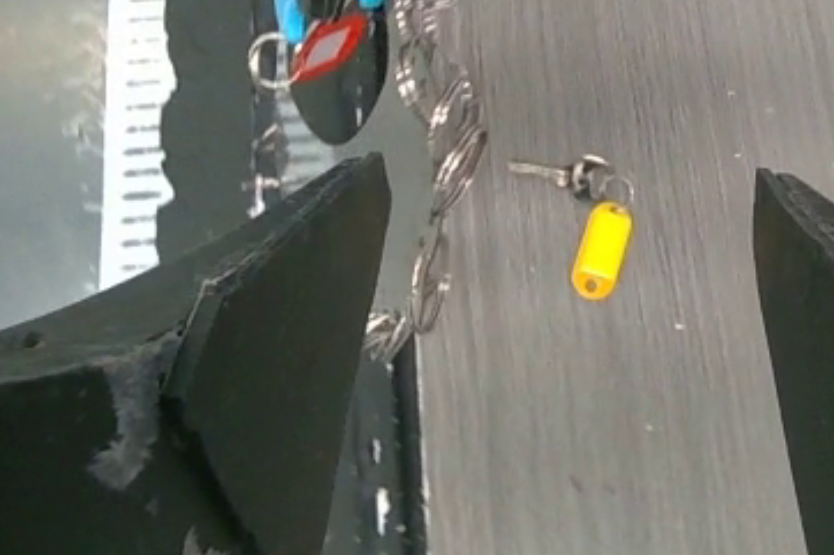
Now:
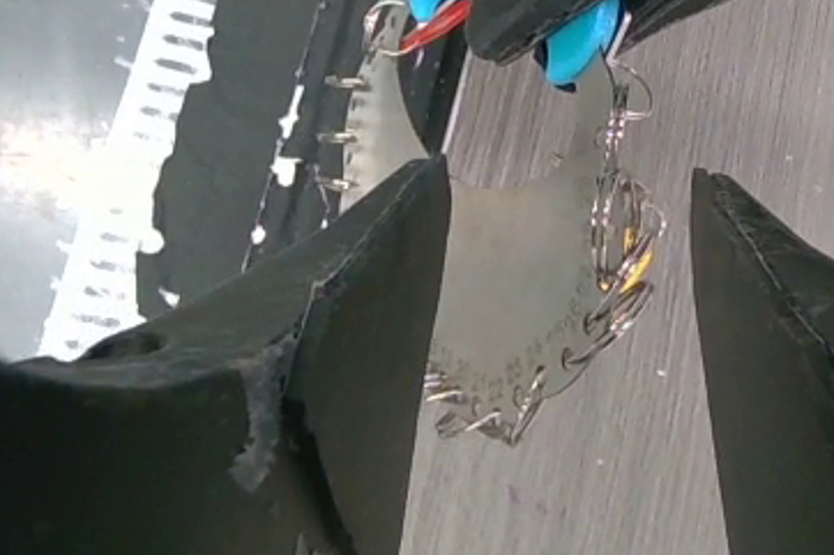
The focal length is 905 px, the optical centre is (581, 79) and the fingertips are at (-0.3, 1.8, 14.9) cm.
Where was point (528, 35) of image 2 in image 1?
out of view
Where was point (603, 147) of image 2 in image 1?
[407, 41]
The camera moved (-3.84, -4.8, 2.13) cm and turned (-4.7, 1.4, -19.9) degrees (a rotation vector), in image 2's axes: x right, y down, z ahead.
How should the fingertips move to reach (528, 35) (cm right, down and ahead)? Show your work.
In image 1: out of view, so can't triangulate
Depth ≈ 19.7 cm
Right of the camera = (x - centre x) * depth / focal length = (528 - 581) * 19.7 / 905 = -1.2 cm
Down from the camera = (y - centre y) * depth / focal length = (35 - 79) * 19.7 / 905 = -1.0 cm
From the fingertips = (right, down, depth) - fingertips = (-1.2, -1.0, 19.7) - (-0.3, 1.8, 14.9) = (-0.9, -2.8, 4.8) cm
Between the fingers? no
